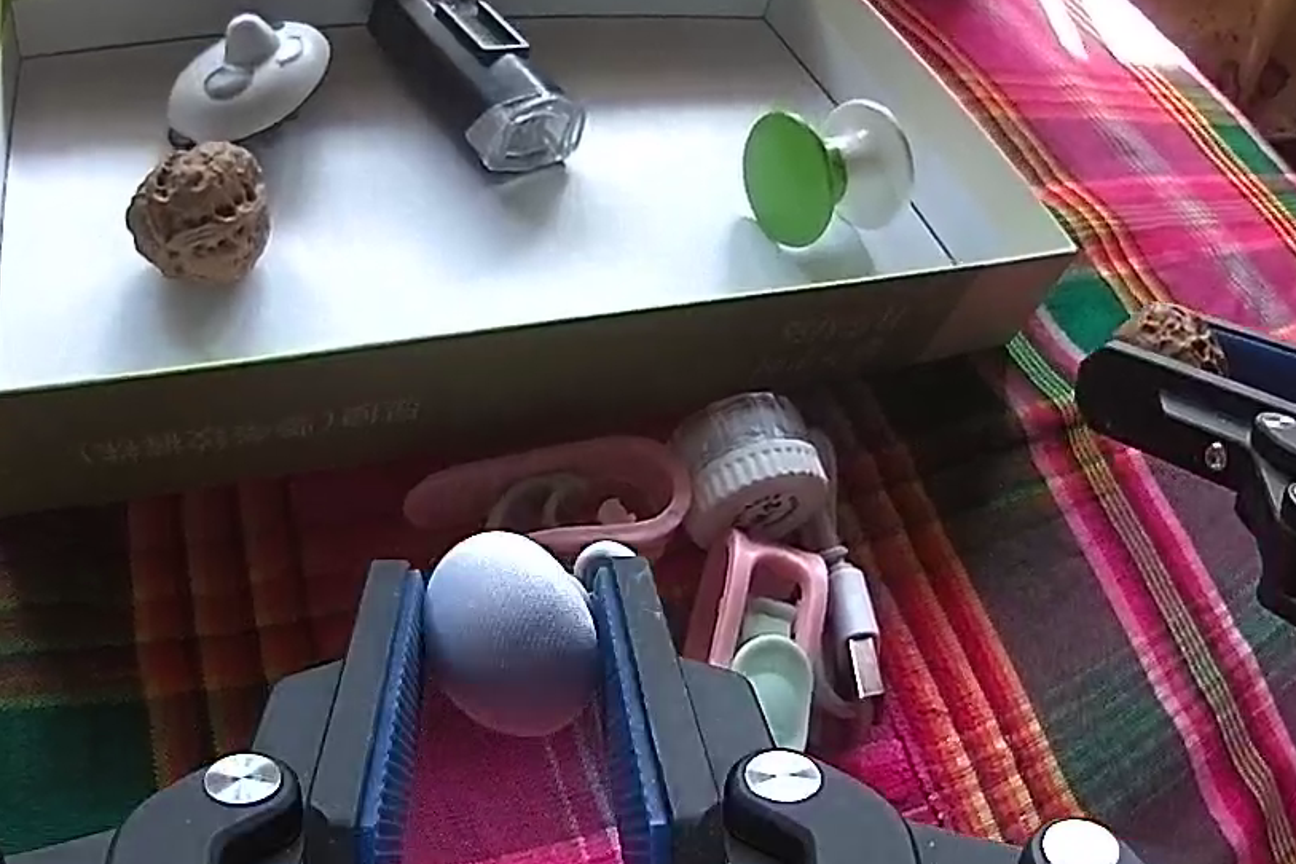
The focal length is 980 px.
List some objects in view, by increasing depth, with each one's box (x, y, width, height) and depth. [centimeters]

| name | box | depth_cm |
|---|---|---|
| white plastic hook | [167, 13, 165, 129] | 21.6 |
| green suction cup | [743, 100, 172, 149] | 22.7 |

